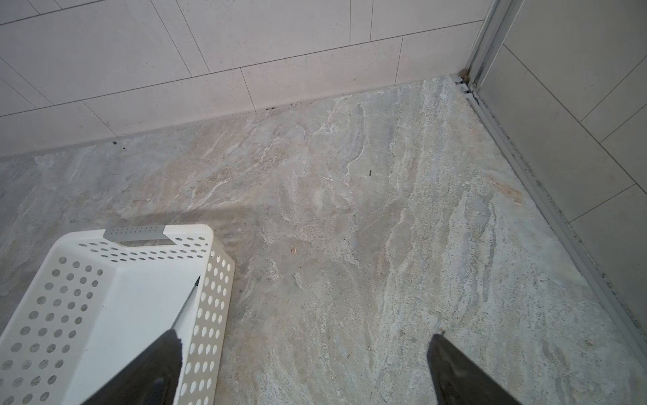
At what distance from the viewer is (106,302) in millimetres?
326

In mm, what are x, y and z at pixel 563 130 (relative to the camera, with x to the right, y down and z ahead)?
(362, -106, 331)

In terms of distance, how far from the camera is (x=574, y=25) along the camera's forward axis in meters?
0.301

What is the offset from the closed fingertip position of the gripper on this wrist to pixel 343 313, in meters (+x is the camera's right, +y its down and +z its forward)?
(0.032, 0.070, 0.182)

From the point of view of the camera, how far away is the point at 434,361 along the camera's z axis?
0.305ft

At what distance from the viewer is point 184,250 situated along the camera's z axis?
0.305 metres

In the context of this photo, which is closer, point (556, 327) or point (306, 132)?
point (556, 327)

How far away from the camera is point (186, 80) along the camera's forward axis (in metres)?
0.441

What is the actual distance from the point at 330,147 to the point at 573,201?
1.222ft

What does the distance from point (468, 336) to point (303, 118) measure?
417 mm

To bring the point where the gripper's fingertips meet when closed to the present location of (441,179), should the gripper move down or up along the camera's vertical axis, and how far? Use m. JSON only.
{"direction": "up", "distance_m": 0.091}

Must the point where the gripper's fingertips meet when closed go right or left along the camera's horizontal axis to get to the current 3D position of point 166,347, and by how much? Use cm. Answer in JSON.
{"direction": "left", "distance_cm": 5.0}

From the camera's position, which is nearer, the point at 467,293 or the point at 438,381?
the point at 438,381

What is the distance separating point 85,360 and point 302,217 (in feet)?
1.084

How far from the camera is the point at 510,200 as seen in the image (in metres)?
0.318

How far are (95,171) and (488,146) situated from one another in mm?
750

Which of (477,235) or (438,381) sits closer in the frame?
(438,381)

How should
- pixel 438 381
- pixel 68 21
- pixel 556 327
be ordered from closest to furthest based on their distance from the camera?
1. pixel 438 381
2. pixel 556 327
3. pixel 68 21

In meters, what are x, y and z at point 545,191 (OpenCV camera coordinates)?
(0.374, -0.025, 0.371)

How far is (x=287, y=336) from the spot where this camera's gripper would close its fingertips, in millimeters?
205

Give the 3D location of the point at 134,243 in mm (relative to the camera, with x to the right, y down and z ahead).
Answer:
(-287, 52, 355)

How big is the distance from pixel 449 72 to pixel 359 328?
50.4cm

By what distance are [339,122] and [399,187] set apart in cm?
17.5

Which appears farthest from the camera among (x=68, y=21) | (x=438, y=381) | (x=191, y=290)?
(x=68, y=21)

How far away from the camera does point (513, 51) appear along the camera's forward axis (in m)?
0.396

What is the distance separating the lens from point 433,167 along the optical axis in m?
0.360

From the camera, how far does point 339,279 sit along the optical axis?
298 mm
